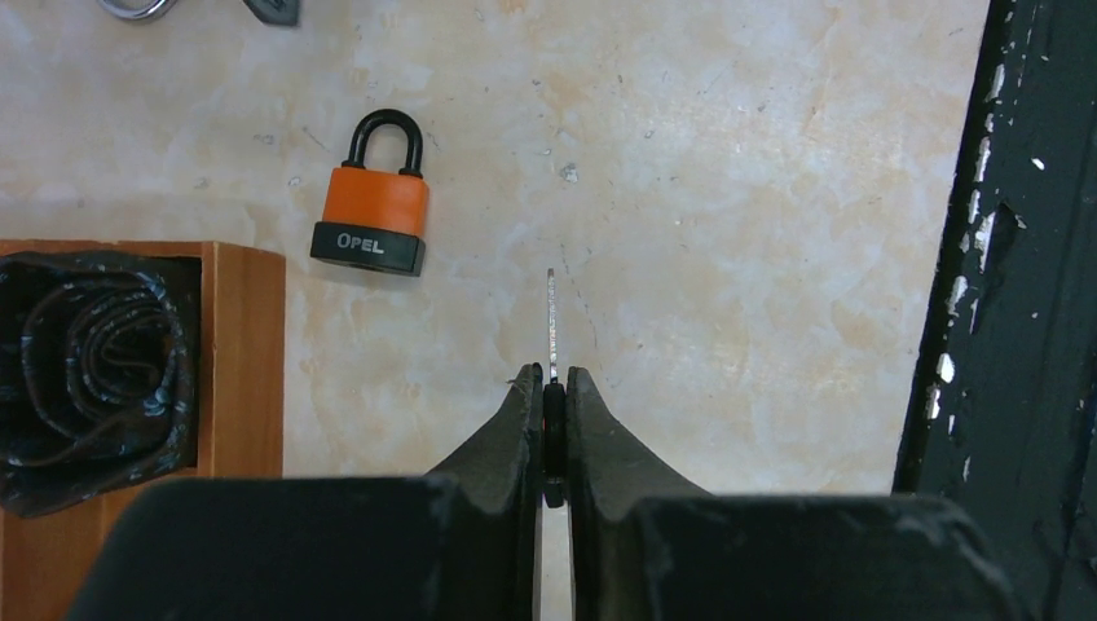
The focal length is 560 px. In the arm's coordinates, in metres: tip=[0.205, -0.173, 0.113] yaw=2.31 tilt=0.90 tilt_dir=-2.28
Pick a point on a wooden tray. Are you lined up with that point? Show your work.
Wooden tray: at (51, 544)
Spot straight below the gripper: (592, 359)
Offset right in the picture ≈ -0.230 m
Offset up in the picture ≈ -0.080 m
Picture right, in the arm's axes = (cos(yaw), sin(yaw)) = (cos(2.31), sin(2.31)) = (-0.674, 0.739)
Picture up, in the arm's axes = (-sin(yaw), cos(yaw)) = (-0.739, -0.674)
Move = offset right × picture right + offset up × picture up = -0.230 × (-0.674, 0.739) + (-0.080) × (-0.739, -0.674) = (0.214, -0.116) m
Target = tip + move = (0.205, -0.173) + (0.214, -0.116) = (0.419, -0.289) m
Length of the move = √(0.214² + (-0.116)²) = 0.243 m
Lined up (within 0.02 m)? 0.243 ≥ 0.02, so no
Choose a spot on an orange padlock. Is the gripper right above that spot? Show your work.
Orange padlock: at (368, 233)
Spot straight below the gripper: (592, 359)
Offset right in the picture ≈ -0.092 m
Offset up in the picture ≈ 0.054 m
Picture right, in the arm's axes = (cos(yaw), sin(yaw)) = (cos(2.31), sin(2.31)) = (-0.674, 0.739)
Picture up, in the arm's axes = (-sin(yaw), cos(yaw)) = (-0.739, -0.674)
Move = offset right × picture right + offset up × picture up = -0.092 × (-0.674, 0.739) + 0.054 × (-0.739, -0.674) = (0.022, -0.104) m
Target = tip + move = (0.205, -0.173) + (0.022, -0.104) = (0.227, -0.277) m
Length of the move = √(0.022² + (-0.104)²) = 0.106 m
Lined up (within 0.02 m)? 0.106 ≥ 0.02, so no
